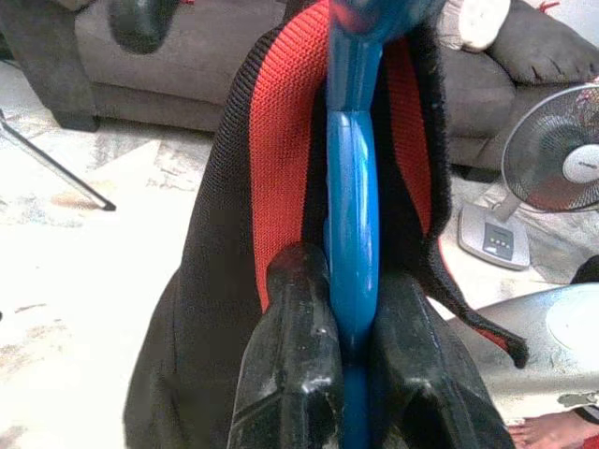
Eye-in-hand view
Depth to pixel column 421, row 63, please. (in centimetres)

I'd estimate 6.5 cm.

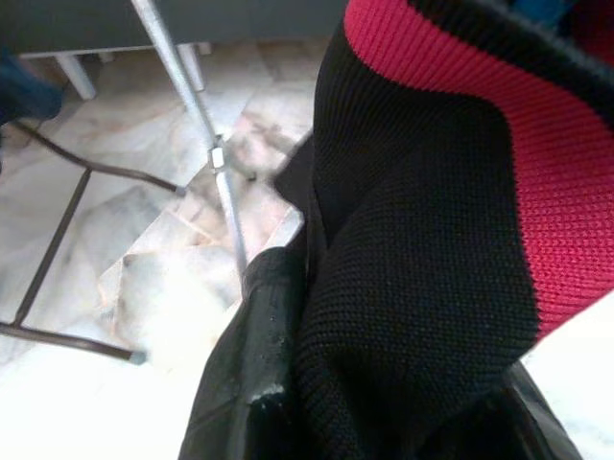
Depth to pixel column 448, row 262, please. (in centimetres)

I'd estimate 5.4 cm.

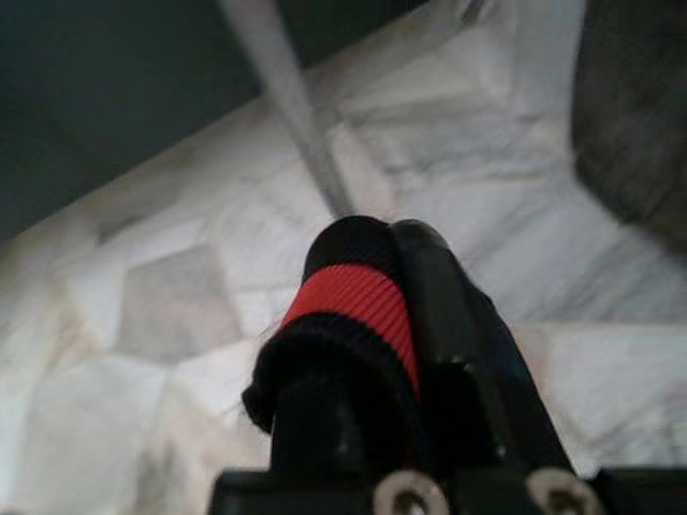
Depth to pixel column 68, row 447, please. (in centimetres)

I'd estimate 85.5 cm.

